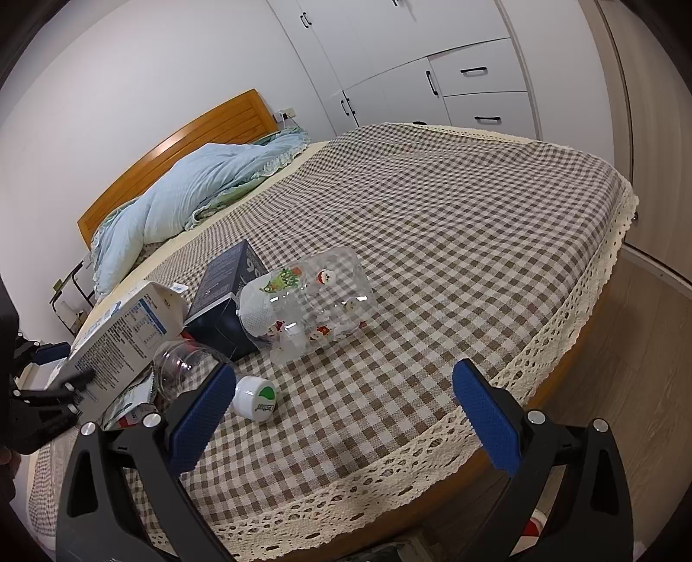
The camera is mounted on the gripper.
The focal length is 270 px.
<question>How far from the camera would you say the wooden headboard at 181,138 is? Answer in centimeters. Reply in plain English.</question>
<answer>The camera sees the wooden headboard at 181,138 at a depth of 146.1 centimetres.</answer>
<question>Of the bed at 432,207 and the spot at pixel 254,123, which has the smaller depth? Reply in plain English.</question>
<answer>When the bed at 432,207 and the spot at pixel 254,123 are compared by distance to the camera, the closer is the bed at 432,207.</answer>
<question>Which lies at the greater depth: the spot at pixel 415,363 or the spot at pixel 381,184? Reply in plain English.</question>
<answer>Between the spot at pixel 415,363 and the spot at pixel 381,184, the more distant from the lens is the spot at pixel 381,184.</answer>
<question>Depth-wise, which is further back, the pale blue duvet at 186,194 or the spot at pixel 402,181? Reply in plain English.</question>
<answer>Of the pale blue duvet at 186,194 and the spot at pixel 402,181, the one sitting further away is the pale blue duvet at 186,194.</answer>
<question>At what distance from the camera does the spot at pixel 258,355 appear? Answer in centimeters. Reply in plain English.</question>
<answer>The camera is separated from the spot at pixel 258,355 by 23.2 centimetres.</answer>
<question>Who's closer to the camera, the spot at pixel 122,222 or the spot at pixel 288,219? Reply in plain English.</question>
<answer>Measured from the camera, the closer of the spot at pixel 122,222 and the spot at pixel 288,219 is the spot at pixel 288,219.</answer>
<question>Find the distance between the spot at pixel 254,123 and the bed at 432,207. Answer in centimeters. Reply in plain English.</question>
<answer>The straight-line distance between the spot at pixel 254,123 and the bed at 432,207 is 191.4 centimetres.</answer>
